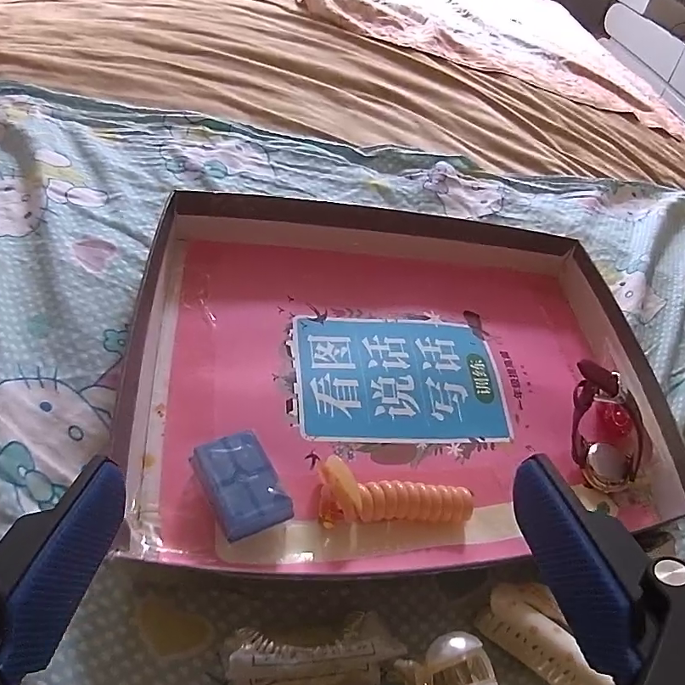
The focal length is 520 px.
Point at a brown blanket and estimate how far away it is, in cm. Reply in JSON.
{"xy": [190, 31], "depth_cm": 59.9}
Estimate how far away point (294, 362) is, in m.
0.286
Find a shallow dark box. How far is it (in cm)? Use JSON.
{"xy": [543, 329], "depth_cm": 34.5}
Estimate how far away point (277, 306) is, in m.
0.312
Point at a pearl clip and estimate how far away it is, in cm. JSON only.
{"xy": [453, 672], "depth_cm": 16.0}
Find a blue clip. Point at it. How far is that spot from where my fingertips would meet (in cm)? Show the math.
Where the fingertips would meet: at (314, 463), depth ≈ 13.1 cm
Blue clip: at (243, 485), depth ≈ 20.8 cm
Ahead = object depth − fingertip depth = 20.8 − 13.1 = 7.7 cm
Right of the fingertips ≈ -3.0 cm
Down from the fingertips ≈ 3.1 cm
Straight-line distance = √(ahead² + right² + down²) = √(7.7² + (-3.0)² + 3.1²) = 8.8 cm
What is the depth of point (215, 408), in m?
0.258
